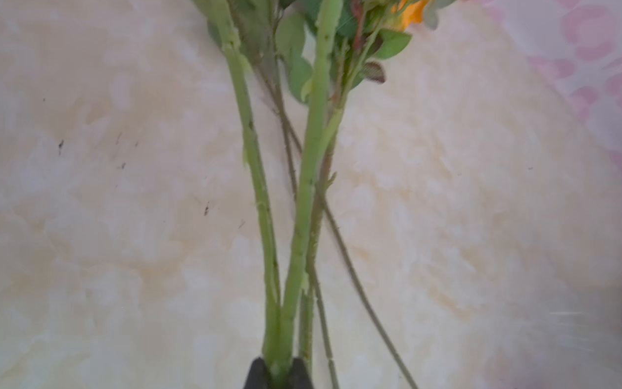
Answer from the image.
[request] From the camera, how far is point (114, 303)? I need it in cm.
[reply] 18.3cm
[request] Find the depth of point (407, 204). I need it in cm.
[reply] 31.3cm
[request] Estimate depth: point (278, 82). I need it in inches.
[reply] 10.5in
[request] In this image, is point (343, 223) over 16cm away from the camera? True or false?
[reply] True
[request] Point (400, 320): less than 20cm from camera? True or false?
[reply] False
